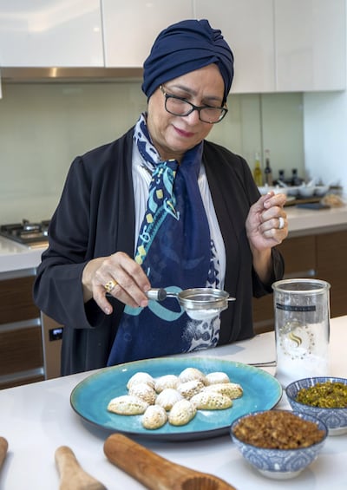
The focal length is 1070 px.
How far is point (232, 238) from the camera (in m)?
2.34
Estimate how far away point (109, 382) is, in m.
1.96
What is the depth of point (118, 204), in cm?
226.0
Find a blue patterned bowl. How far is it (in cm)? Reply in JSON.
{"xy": [279, 456], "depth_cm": 158.6}
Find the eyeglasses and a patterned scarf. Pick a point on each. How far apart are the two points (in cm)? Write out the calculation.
Eyeglasses: pixel (189, 107), depth ≈ 222.1 cm
Patterned scarf: pixel (170, 259), depth ≈ 225.8 cm
Offset in the image plane ≈ 31.7 cm
Depth offset = 225.8 - 222.1 = 3.7 cm
Distance = √(offset in the image plane² + depth offset²) = √(31.7² + 3.7²) = 31.9 cm
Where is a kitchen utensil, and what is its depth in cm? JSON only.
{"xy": [196, 301], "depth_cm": 193.8}
